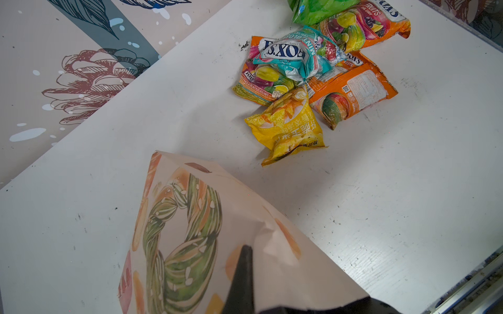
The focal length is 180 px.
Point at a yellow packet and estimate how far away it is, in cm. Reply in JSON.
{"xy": [285, 128], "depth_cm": 32.5}
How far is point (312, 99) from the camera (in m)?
0.336
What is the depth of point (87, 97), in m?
0.456
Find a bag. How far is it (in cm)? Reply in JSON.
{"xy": [362, 26], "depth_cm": 32.2}
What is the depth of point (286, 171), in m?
0.347
